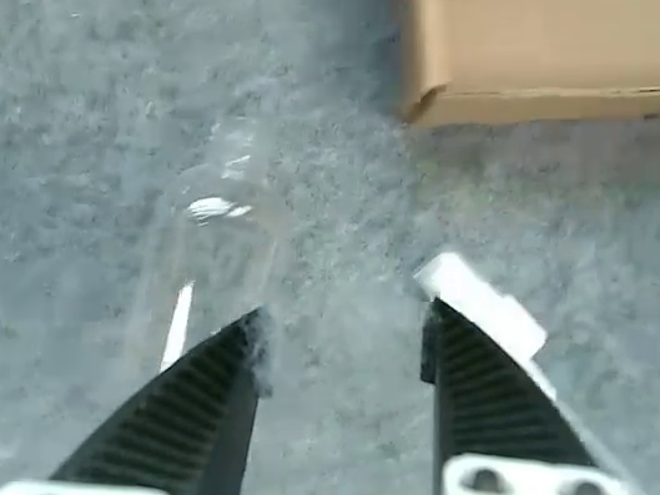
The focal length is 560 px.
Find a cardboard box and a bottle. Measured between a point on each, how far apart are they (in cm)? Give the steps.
Cardboard box: pixel (527, 30), depth: about 18.8 cm
Bottle: pixel (218, 226), depth: about 19.0 cm
Gap in the image plane: about 12.2 cm
Depth gap = 19.0 - 18.8 = 0.2 cm
Straight-line distance = sqrt(gap in the image plane^2 + depth gap^2) = sqrt(12.2^2 + 0.2^2) = 12.2 cm
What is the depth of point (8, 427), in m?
0.189
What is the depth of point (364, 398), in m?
0.188
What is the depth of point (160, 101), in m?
0.191
